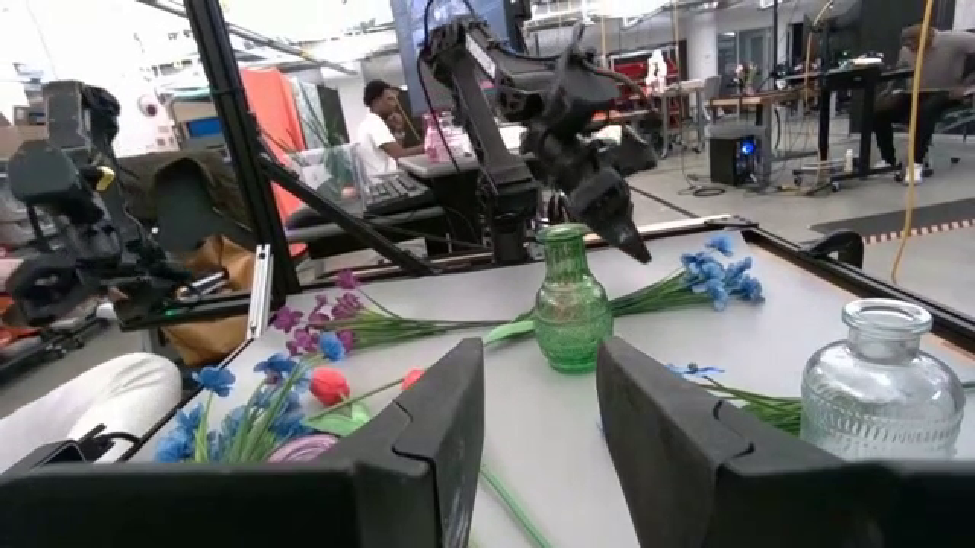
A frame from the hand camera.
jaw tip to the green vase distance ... 14 in
